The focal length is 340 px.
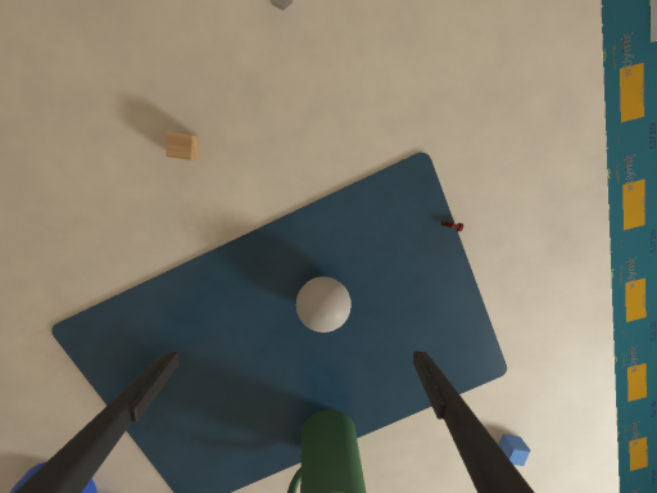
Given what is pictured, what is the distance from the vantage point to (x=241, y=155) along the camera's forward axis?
0.34 meters

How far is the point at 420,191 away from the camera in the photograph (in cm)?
36.0

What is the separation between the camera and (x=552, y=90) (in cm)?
34.4

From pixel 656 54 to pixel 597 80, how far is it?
1.24 meters

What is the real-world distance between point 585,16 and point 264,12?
306 mm

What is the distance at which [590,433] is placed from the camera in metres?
0.46

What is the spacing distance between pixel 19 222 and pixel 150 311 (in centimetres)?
15.4

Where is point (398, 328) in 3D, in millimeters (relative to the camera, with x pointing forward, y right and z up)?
(398, 81, -95)

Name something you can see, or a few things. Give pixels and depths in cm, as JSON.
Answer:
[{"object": "bolt", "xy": [453, 225], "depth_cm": 36.4}, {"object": "ball", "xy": [324, 304], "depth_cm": 32.6}, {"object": "mug", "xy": [329, 456], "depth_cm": 35.5}, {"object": "cube", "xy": [515, 448], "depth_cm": 42.5}, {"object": "block", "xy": [182, 147], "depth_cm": 31.6}]

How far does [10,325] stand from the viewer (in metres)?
0.37

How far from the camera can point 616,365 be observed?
1.44 metres

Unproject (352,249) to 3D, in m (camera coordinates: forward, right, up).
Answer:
(0.371, 0.026, -0.003)

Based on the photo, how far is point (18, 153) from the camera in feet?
1.08

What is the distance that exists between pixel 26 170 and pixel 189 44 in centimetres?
20.1

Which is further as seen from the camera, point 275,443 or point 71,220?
point 275,443

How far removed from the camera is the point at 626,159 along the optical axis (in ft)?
4.01

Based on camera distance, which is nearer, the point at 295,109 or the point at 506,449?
the point at 295,109

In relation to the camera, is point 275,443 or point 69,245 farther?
point 275,443
